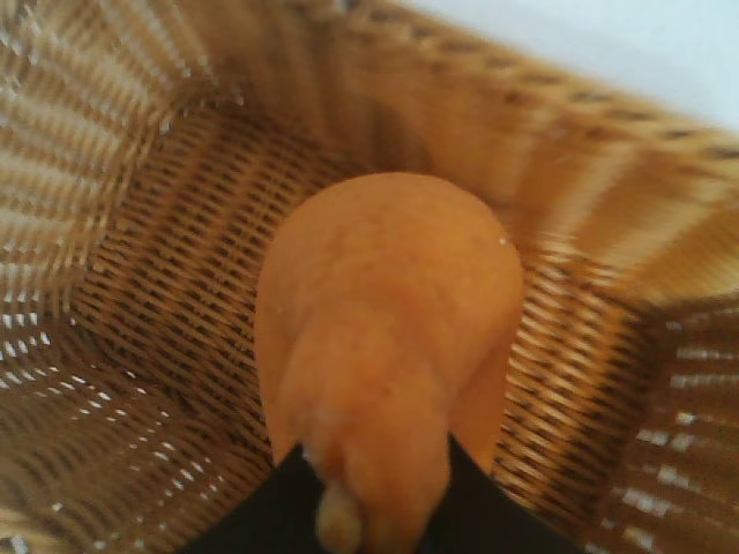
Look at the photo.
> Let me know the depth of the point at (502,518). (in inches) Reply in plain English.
From the viewpoint of this photo, the point at (502,518) is 2.8 inches away.
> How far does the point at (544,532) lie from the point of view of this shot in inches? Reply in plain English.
The camera depth at the point at (544,532) is 2.7 inches.
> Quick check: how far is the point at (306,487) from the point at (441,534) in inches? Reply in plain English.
From the point at (306,487) to the point at (441,534) it is 0.7 inches.
